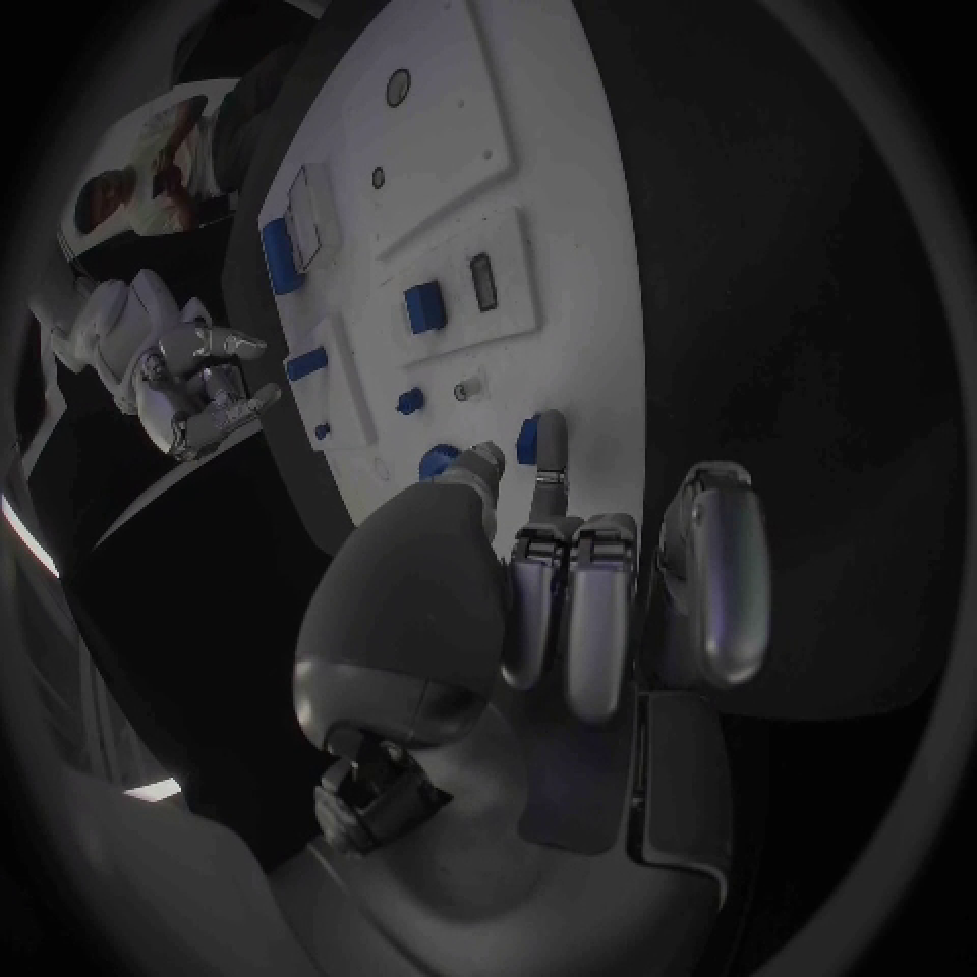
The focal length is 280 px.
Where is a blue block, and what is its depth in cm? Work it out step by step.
Location: (426, 306)
Edges: (419, 285), (431, 330)
Apparent size = √((431 - 419)² + (330 - 285)²) = 47 px
Actual size ≈ 2.2 cm
Depth = focal length × actual size / apparent size = 280 × 2.2 / 47 = 13.1 cm
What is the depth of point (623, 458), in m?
0.14
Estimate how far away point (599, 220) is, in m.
0.10
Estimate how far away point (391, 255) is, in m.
0.16
